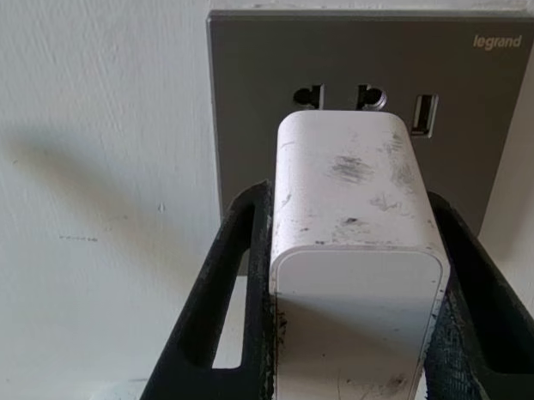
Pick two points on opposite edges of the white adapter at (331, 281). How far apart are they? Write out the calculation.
True size ≈ 3.0 cm
Endpoints: (269, 279), (445, 285)
Size in the image = √((445 − 269)² + (285 − 279)²) = 176 px
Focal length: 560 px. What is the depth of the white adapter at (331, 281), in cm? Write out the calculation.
Depth = focal length × true size / size in the image = 560 × 3.0 / 176 = 9.5 cm
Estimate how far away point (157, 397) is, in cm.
7.6
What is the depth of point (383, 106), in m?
0.15
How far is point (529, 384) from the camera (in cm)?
7.9
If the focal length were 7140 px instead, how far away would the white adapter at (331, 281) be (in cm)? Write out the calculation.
Depth = focal length × true size / size in the image = 7140 × 3.0 / 176 = 121.7 cm
